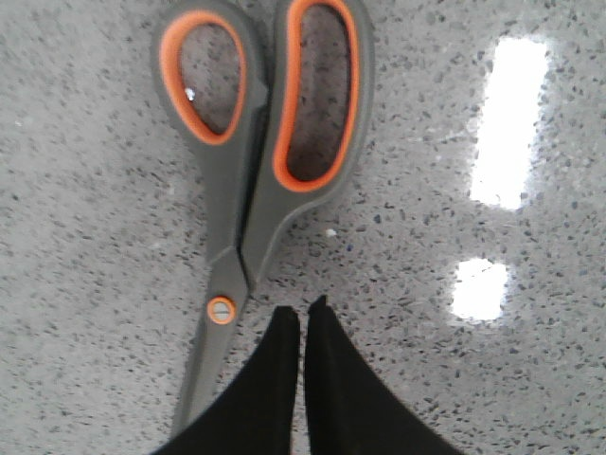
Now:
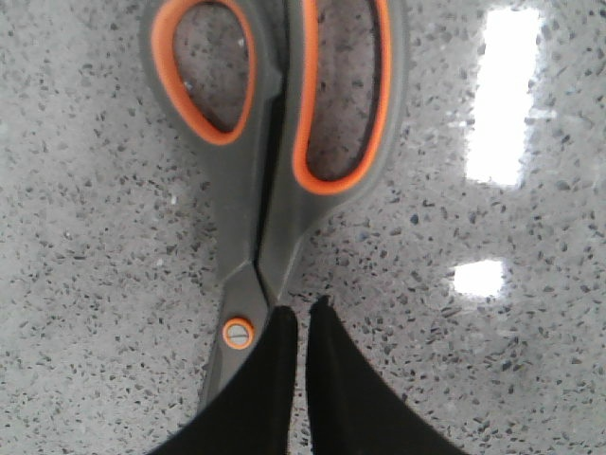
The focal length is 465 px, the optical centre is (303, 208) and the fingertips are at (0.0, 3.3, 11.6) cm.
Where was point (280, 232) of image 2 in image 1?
[260, 223]
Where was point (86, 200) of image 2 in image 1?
[96, 187]
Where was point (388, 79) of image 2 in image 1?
[355, 96]
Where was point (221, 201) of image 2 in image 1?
[211, 193]
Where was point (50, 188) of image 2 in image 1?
[66, 174]
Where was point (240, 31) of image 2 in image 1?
[236, 50]
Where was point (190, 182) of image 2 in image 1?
[187, 176]
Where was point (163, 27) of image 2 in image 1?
[170, 42]
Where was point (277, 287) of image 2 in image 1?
[256, 272]
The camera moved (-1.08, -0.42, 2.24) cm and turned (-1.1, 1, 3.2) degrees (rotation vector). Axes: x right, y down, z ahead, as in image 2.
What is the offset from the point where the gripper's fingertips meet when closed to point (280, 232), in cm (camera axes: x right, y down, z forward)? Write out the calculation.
Same point in image 1: (260, 223)
Lens distortion: small
Corrected for the turn = (260, 223) rotated by (1.1, -1, -3.2) degrees = (252, 217)
Disparity in x = 252 − 280 = -28 px
Pixels from centre = 252 − 303 = -51 px
Depth = (focal length × move right − pixels from centre × move ahead) ÷ disparity = (465 × (-1.08) − (-51) × 2.24) ÷ (-28) = (-502.2 − (-114.24)) ÷ (-28) = -387.96 ÷ (-28) = 13.9 cm
Right of the camera = (x − centre x) × depth ÷ focal length = (280 − 303) × 13.9 ÷ 465 = -0.7 cm
Down from the camera = (y − centre y) × depth ÷ focal length = (232 − 208) × 13.9 ÷ 465 = 0.7 cm
From the fingertips = (right, down, depth) − fingertips = (-0.7, 0.7, 13.9) − (0.0, 3.3, 11.6) = (-0.7, -2.6, 2.3) cm
Between the fingers? no
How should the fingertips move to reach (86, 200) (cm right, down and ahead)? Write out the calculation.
Same point in image 1: (96, 187)
Lens distortion: small
Corrected for the turn = (96, 187) rotated by (1.1, -1, -3.2) degrees = (85, 190)
Disparity in y = 190 − 200 = -10 px
Pixels from centre = 190 − 208 = -18 px
Depth = (focal length × move down − pixels from centre × move ahead) ÷ disparity = (465 × (-0.42) − (-18) × 2.24) ÷ (-10) = (-195.3 − (-40.32)) ÷ (-10) = -154.98 ÷ (-10) = 15.5 cm
Right of the camera = (x − centre x) × depth ÷ focal length = (86 − 303) × 15.5 ÷ 465 = -7.2 cm
Down from the camera = (y − centre y) × depth ÷ focal length = (200 − 208) × 15.5 ÷ 465 = -0.3 cm
From the fingertips = (right, down, depth) − fingertips = (-7.2, -0.3, 15.5) − (0.0, 3.3, 11.6) = (-7.2, -3.6, 3.9) cm
Between the fingers? no
